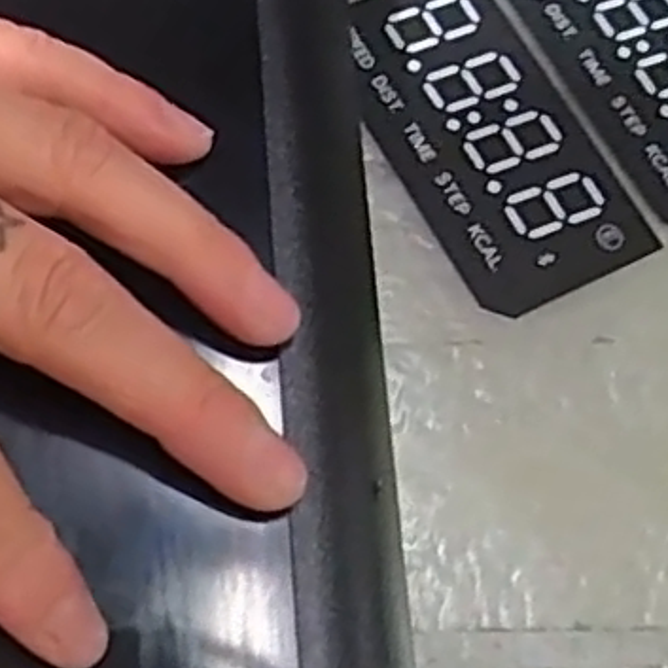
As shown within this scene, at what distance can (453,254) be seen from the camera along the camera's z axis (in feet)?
0.858

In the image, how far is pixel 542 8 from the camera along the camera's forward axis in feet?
0.964

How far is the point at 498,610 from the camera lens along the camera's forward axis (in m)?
0.238

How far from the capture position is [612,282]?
268 millimetres

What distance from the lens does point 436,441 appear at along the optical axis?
0.809 ft

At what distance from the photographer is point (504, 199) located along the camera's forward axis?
272mm

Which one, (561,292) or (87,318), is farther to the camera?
(561,292)

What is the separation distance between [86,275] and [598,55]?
0.583 feet

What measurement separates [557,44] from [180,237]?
15.5cm

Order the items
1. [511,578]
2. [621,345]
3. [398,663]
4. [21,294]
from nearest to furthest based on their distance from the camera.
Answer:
[21,294], [398,663], [511,578], [621,345]

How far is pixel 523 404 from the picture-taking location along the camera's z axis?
0.255 meters

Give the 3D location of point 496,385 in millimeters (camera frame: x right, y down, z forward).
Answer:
(36, 11, 254)

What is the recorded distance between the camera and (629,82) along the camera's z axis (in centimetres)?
29.2

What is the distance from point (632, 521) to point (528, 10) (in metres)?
0.133

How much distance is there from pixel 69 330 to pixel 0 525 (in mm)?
30

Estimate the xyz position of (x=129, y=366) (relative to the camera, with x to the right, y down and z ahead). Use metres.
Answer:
(-0.031, 0.005, 0.164)

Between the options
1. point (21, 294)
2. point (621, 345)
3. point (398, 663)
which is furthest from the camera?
point (621, 345)

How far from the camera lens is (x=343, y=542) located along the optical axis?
0.184 meters

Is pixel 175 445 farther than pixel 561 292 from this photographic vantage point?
No

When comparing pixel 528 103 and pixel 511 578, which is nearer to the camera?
pixel 511 578

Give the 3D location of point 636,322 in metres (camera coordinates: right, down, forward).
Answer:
(0.070, -0.003, 0.267)

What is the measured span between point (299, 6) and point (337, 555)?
113 millimetres

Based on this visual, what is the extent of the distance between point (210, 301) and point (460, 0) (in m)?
0.146
